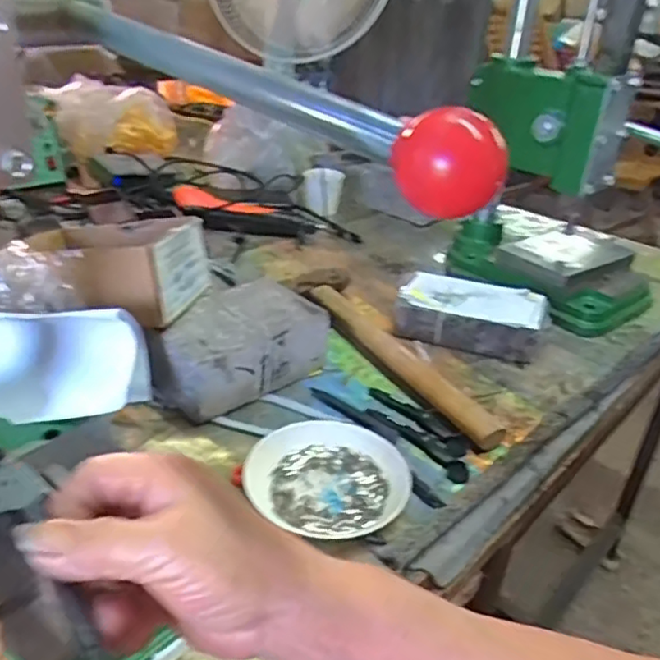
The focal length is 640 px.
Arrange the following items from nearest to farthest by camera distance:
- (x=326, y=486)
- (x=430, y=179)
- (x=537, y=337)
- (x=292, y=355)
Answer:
(x=430, y=179) < (x=326, y=486) < (x=292, y=355) < (x=537, y=337)

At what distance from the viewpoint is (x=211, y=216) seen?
885 mm

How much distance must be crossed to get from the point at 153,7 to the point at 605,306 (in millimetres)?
1290

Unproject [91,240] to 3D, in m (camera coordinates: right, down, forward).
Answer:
(-0.232, -0.087, 0.621)

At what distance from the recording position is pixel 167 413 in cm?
54.8

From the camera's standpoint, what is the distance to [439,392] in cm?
56.4

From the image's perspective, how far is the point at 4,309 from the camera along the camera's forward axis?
19.44 inches

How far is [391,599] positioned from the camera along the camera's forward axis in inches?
9.95

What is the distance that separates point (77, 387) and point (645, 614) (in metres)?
0.971

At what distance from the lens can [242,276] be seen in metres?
0.789

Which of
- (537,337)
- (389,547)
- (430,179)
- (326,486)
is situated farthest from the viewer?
(537,337)

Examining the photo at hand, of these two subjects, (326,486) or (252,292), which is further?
(252,292)

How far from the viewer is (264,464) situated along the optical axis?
484mm

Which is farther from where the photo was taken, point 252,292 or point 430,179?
point 252,292

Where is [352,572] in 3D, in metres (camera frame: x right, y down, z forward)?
(0.009, 0.097, 0.254)

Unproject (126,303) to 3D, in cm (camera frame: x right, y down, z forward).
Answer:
(-16.9, -2.2, 52.8)

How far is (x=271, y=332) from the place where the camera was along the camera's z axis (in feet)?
1.829

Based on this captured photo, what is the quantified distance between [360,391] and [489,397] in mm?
119

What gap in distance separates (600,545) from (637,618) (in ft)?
0.430

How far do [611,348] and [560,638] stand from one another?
45.8cm

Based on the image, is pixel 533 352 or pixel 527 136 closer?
pixel 533 352

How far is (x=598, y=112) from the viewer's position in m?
0.649

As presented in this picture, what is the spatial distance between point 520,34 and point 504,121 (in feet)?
0.346
